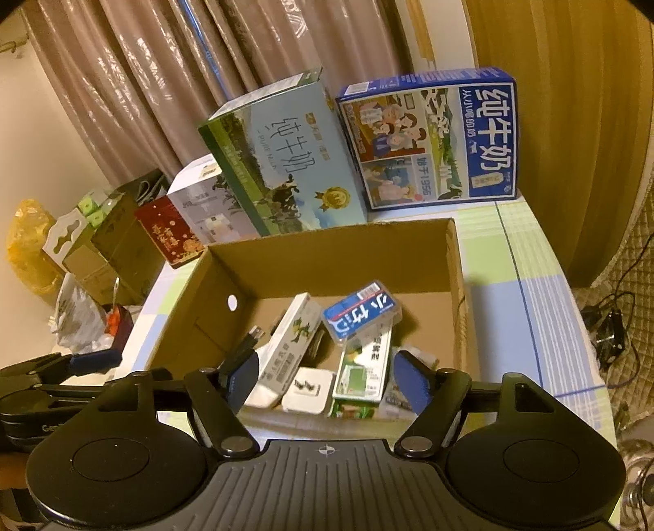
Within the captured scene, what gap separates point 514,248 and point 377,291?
235 mm

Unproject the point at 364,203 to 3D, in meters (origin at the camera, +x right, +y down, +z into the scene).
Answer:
(0.067, -0.141, 0.528)

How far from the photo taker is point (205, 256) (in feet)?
1.333

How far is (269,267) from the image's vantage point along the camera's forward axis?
1.382 feet

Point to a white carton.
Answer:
(290, 343)

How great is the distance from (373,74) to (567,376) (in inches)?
50.29

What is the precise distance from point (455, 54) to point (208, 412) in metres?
0.688

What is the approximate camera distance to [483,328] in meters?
0.339

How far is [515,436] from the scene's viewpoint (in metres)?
0.054

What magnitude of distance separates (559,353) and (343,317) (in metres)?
0.269

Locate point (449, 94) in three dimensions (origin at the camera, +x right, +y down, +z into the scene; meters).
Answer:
(0.176, -0.270, 0.353)

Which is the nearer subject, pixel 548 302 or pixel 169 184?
pixel 548 302

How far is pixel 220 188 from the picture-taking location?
0.483 meters

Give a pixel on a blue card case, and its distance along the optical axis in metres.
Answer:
[360,315], 0.339 metres

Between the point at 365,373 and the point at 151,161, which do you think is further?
the point at 151,161

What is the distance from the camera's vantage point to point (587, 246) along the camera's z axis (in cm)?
61.8

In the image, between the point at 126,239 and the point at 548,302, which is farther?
the point at 126,239

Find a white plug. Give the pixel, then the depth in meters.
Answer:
[307,388], 0.335 meters

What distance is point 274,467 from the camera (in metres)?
0.050

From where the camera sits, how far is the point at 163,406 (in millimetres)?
78

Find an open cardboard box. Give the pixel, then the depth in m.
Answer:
(327, 253), 0.376 m

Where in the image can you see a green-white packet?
(364, 368)
